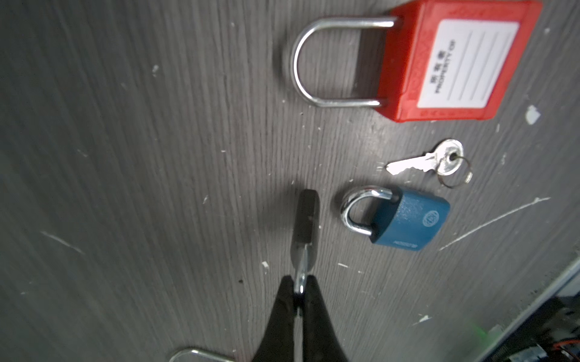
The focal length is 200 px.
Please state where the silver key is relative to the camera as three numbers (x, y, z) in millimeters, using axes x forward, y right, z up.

(116, 80, 6)

